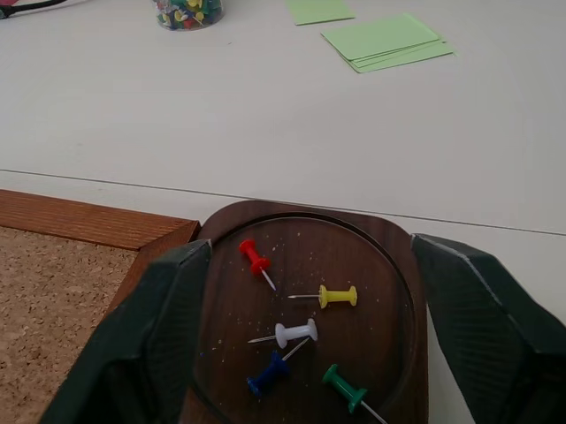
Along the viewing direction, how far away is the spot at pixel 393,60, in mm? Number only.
268
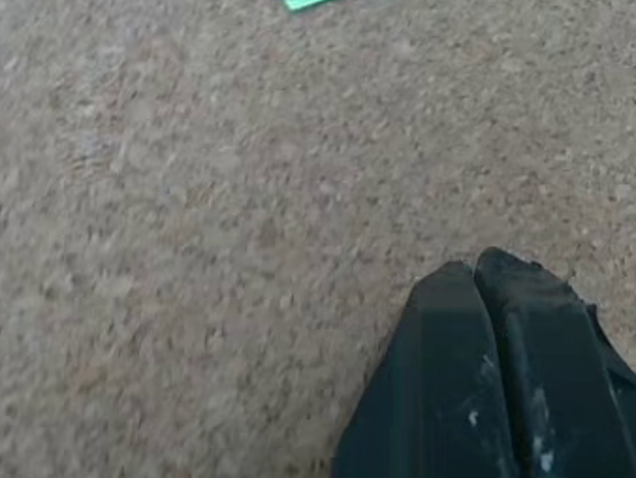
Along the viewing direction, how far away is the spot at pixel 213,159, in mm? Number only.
118
